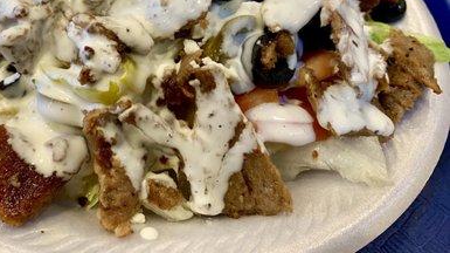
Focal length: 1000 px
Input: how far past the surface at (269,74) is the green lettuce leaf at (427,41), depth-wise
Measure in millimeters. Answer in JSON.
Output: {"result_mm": 55}
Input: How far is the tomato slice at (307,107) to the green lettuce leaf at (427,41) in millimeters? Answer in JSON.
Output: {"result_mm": 78}
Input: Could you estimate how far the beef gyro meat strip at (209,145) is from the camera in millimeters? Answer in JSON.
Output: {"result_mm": 351}
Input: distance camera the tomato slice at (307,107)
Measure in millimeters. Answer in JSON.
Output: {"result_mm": 370}
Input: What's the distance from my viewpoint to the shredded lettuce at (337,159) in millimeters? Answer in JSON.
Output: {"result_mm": 365}
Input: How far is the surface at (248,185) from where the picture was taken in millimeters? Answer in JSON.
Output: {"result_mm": 352}
